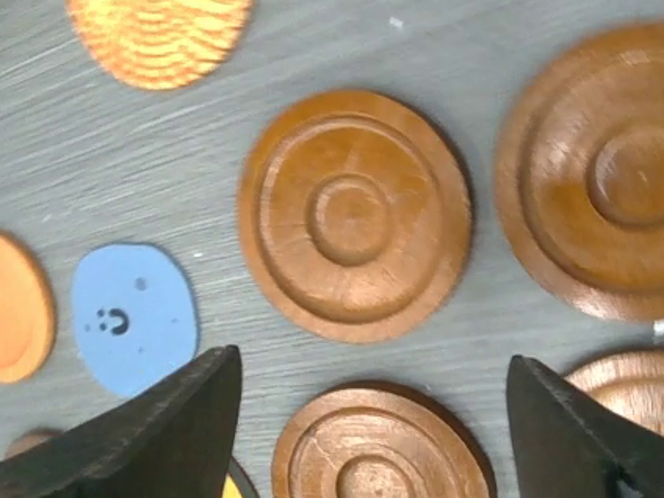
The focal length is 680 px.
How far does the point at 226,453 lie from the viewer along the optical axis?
141 mm

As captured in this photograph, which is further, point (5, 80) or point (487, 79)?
point (5, 80)

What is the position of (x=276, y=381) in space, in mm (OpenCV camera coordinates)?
(-27, 66, 334)

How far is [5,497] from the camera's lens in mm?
69

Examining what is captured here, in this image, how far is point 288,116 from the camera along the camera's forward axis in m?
0.300

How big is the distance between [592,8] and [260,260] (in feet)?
0.569

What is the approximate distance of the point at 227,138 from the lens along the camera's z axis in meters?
0.327

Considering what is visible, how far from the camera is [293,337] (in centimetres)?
32.7

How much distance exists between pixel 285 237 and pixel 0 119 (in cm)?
18.9

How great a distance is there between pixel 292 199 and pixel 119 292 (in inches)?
4.72

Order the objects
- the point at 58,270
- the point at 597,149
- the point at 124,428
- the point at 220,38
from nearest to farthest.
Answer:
the point at 124,428 → the point at 597,149 → the point at 220,38 → the point at 58,270

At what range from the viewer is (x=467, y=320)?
28.8cm

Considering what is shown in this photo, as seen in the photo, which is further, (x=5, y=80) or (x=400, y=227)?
(x=5, y=80)

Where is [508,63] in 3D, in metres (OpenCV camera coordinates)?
(0.070, -0.073, 0.267)

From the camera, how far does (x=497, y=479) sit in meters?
0.291

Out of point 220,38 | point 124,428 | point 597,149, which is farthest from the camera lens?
point 220,38

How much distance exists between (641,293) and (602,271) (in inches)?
0.65

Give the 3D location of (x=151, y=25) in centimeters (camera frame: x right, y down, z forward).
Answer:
(-8.4, -10.4, 32.9)

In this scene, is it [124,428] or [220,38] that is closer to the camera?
[124,428]

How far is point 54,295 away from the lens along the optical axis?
1.276 feet

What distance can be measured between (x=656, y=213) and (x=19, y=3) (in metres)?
0.329

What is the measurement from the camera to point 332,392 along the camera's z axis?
0.310 metres

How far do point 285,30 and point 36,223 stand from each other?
0.183 meters
